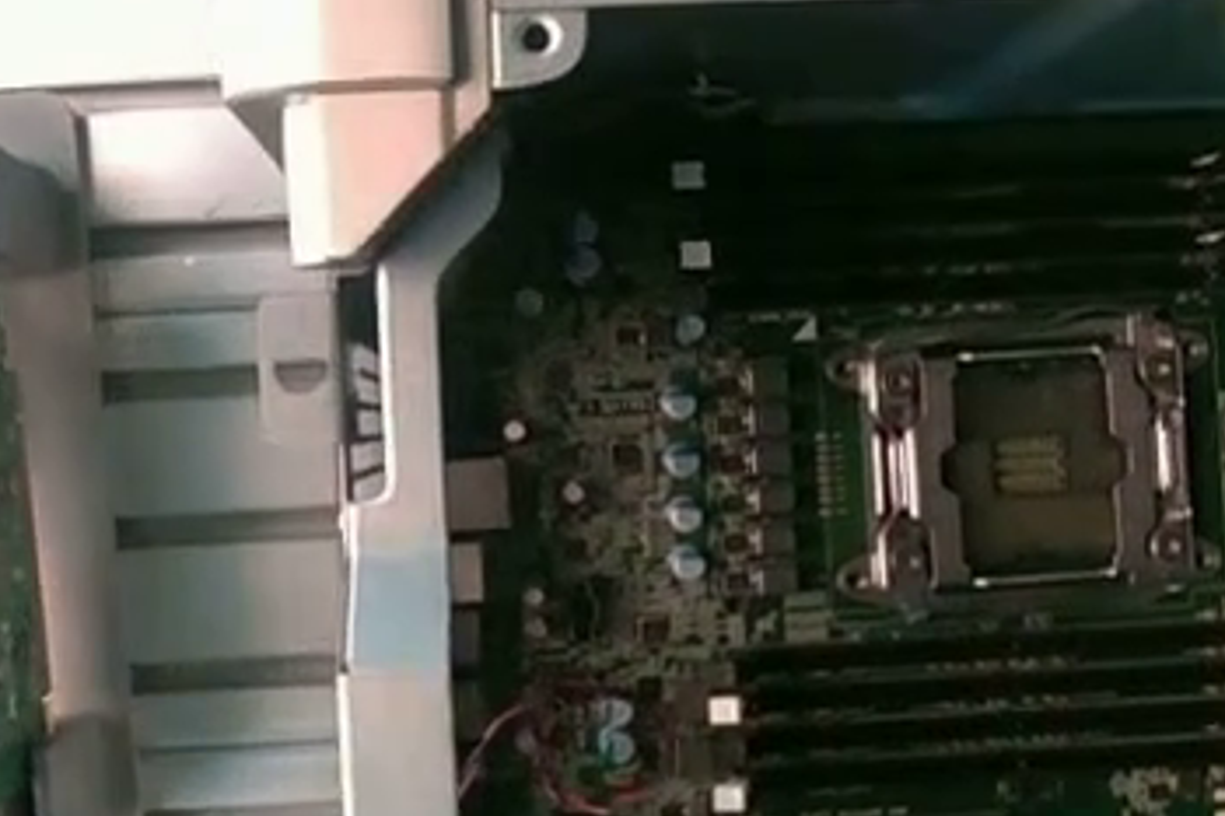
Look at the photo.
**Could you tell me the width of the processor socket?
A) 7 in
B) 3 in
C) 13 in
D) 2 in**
B) 3 in

